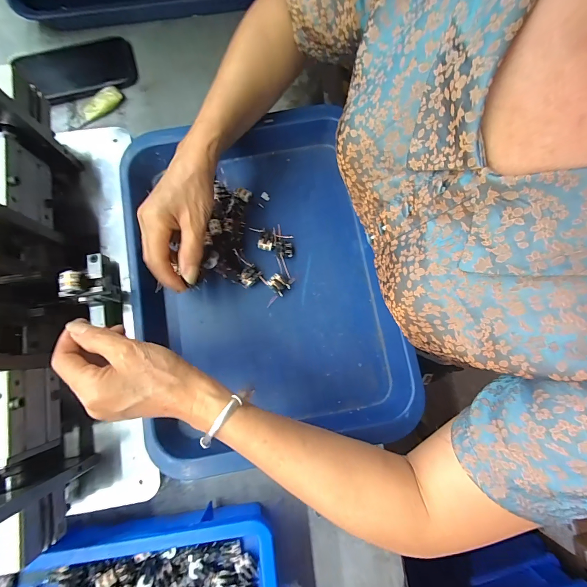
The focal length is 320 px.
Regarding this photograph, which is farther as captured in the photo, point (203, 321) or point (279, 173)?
point (279, 173)

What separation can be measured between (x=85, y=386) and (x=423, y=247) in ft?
0.847

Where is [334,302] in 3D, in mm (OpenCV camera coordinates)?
(50, 11, 383)

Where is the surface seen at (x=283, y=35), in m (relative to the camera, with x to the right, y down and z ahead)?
(-0.010, -0.259, 0.317)

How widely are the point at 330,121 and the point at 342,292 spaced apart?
210 millimetres

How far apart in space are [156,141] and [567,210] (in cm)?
39.8

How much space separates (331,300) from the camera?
383 mm

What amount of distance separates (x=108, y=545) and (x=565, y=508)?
0.361m

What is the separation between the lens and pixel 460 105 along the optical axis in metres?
0.173

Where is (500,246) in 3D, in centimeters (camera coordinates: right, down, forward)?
(11.7, -2.6, 17.8)

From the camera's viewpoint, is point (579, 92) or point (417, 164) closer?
point (579, 92)

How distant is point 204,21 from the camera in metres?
0.493

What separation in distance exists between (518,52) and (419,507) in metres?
0.277

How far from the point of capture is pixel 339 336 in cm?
37.5

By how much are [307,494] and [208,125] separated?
0.331 meters

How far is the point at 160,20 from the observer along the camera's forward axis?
48.6 centimetres

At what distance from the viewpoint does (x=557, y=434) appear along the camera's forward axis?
17.2 cm

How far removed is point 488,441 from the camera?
0.649 feet

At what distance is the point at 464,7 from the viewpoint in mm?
169

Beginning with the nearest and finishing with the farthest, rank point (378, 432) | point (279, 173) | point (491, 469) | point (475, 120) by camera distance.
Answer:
point (475, 120)
point (491, 469)
point (378, 432)
point (279, 173)

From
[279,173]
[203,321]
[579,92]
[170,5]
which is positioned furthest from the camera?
[170,5]

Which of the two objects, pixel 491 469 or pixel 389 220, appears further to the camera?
pixel 389 220

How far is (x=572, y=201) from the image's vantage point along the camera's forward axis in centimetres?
15.0
